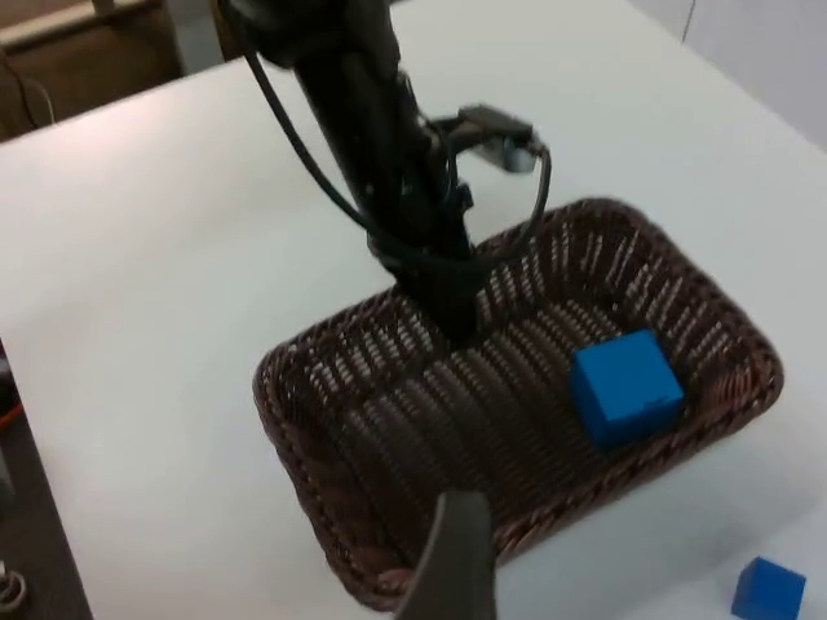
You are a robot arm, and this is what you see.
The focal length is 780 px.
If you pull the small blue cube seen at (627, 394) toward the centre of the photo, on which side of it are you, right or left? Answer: left
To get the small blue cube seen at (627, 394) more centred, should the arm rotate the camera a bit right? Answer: yes
